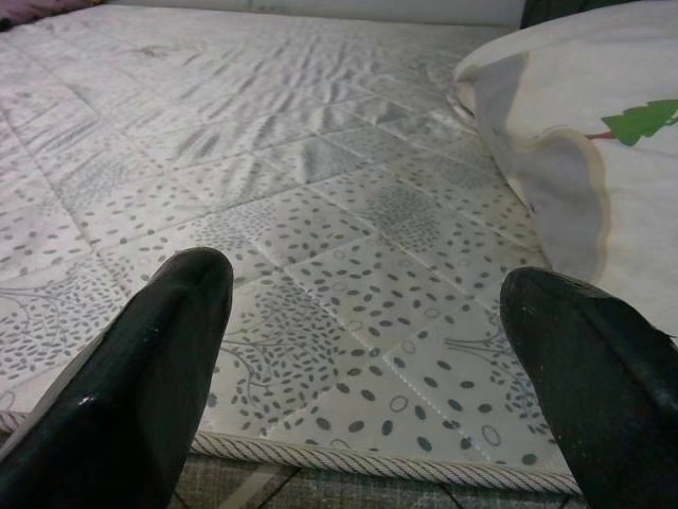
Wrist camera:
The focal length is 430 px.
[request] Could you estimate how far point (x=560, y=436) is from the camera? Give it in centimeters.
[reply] 7.9 cm
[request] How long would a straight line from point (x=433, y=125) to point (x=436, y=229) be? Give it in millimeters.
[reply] 277 mm
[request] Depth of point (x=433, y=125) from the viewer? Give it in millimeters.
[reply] 614 mm
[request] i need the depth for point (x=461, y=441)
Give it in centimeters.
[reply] 22.3 cm
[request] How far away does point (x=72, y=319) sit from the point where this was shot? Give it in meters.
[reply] 0.274 m
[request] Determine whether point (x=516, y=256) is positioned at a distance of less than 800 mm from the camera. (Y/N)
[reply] Y
